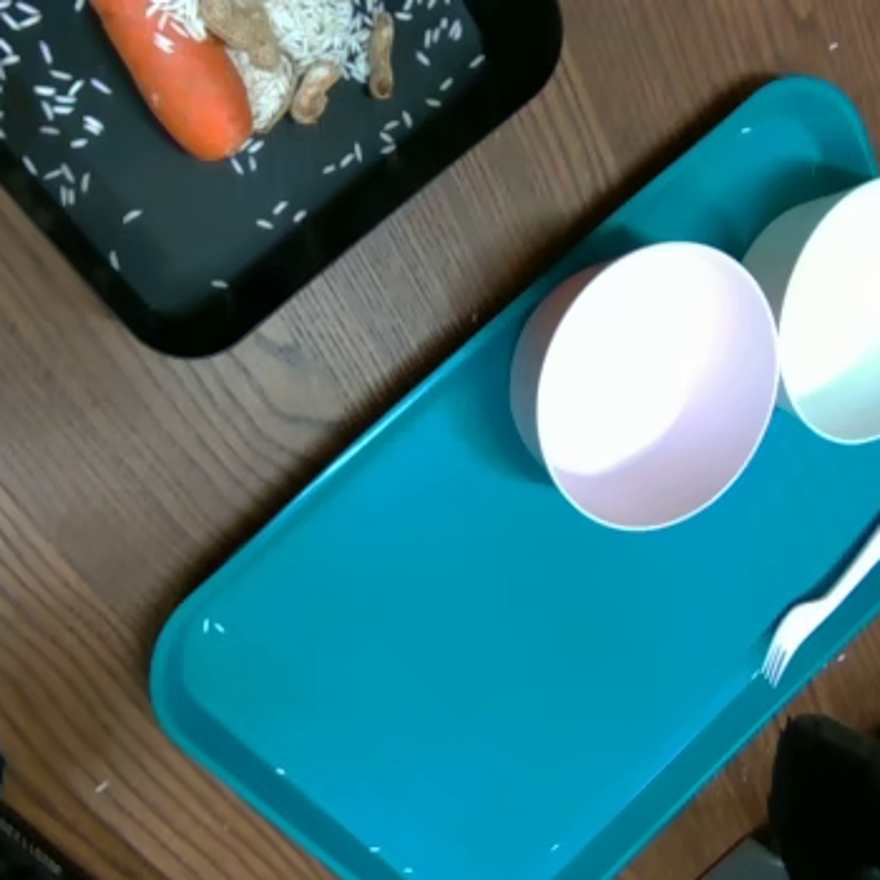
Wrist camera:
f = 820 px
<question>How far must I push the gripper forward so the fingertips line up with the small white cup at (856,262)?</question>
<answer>31.9 centimetres</answer>
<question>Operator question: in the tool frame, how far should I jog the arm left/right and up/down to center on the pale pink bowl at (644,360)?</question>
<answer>right: 11.7 centimetres; down: 5.2 centimetres</answer>
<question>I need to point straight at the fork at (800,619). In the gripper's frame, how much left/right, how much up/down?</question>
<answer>right: 23.8 centimetres; down: 21.8 centimetres</answer>
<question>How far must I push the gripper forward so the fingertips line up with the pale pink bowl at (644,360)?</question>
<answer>27.9 centimetres</answer>
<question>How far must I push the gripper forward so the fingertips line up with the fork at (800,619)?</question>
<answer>30.6 centimetres</answer>
